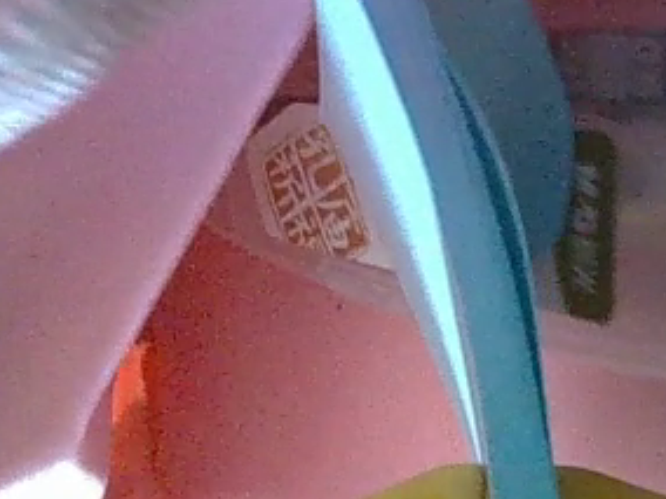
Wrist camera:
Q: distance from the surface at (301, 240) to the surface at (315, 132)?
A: Roughly 19 mm.
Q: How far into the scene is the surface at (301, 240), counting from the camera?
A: Roughly 149 mm.
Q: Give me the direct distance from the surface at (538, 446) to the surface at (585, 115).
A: Roughly 52 mm.
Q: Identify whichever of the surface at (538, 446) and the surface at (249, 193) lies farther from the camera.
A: The surface at (249, 193).
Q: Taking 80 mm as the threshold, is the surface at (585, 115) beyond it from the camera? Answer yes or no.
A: Yes.
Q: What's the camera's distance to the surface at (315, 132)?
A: Roughly 139 mm.
